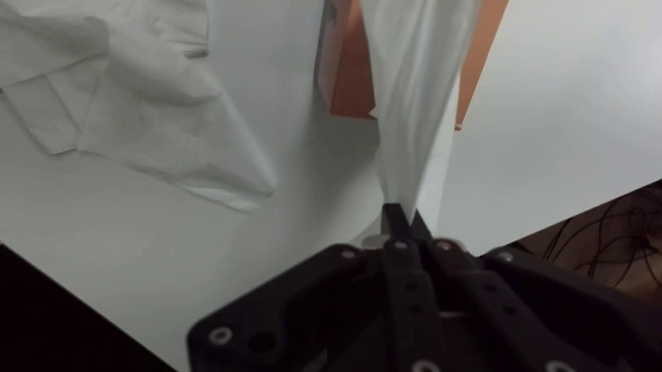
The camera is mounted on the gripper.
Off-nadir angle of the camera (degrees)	34
